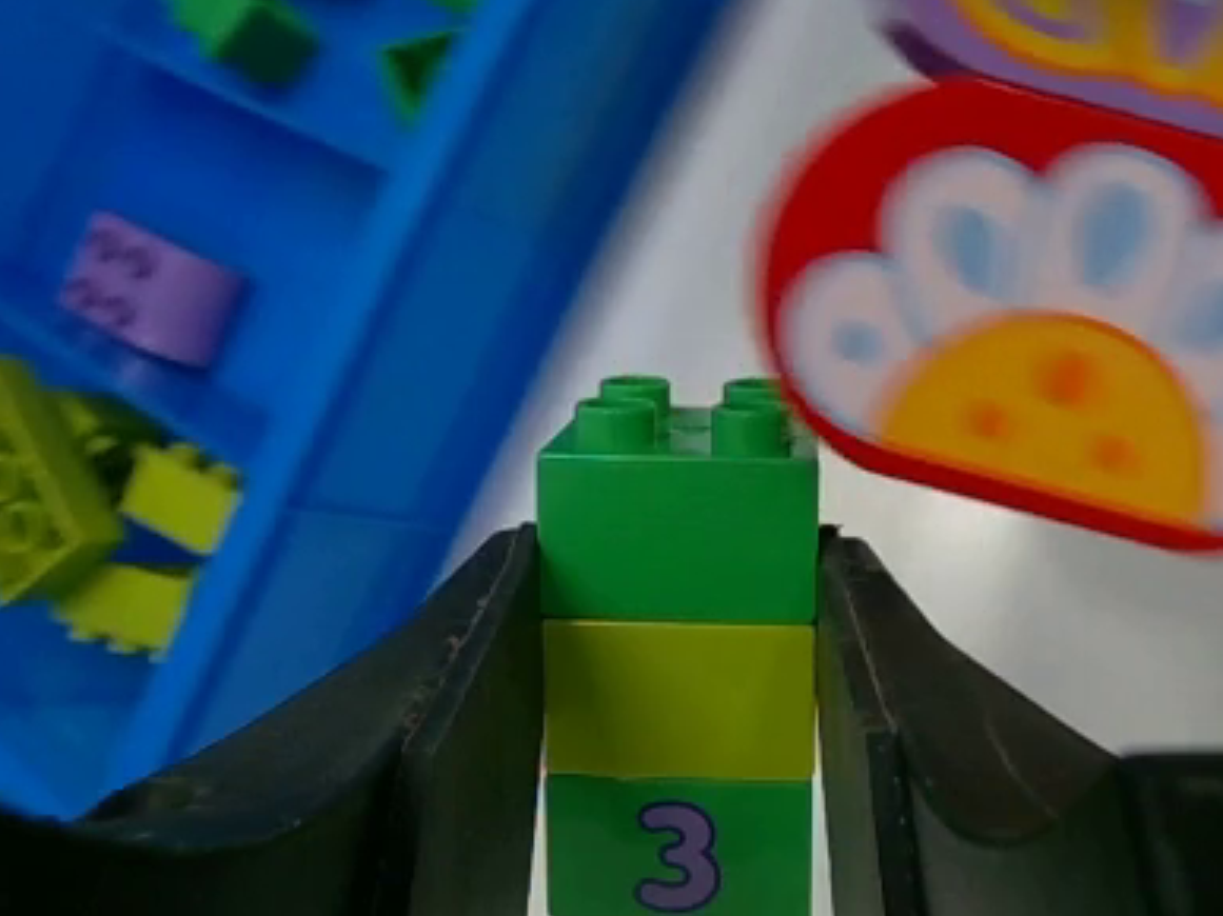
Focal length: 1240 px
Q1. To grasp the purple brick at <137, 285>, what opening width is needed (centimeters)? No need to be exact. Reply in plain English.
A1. The span of the purple brick at <137, 285> from edge to edge is 3 centimeters.

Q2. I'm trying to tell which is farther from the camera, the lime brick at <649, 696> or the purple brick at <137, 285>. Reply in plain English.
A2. Measured from the camera, the farther of the lime brick at <649, 696> and the purple brick at <137, 285> is the purple brick.

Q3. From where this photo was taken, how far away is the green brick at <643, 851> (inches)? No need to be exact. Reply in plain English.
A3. The green brick at <643, 851> is at a depth of 6 inches.

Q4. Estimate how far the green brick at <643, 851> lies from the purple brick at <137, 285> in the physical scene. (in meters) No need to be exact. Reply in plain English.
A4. From the purple brick at <137, 285> to the green brick at <643, 851> it is 0.30 meters.

